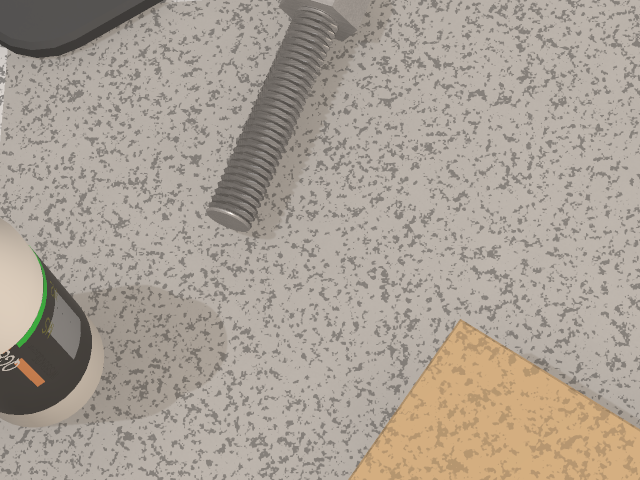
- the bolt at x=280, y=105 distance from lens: 60.3 cm.
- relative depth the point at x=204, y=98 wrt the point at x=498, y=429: 9.8 cm.
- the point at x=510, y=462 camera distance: 52.7 cm.
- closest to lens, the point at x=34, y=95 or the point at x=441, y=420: The point at x=441, y=420.
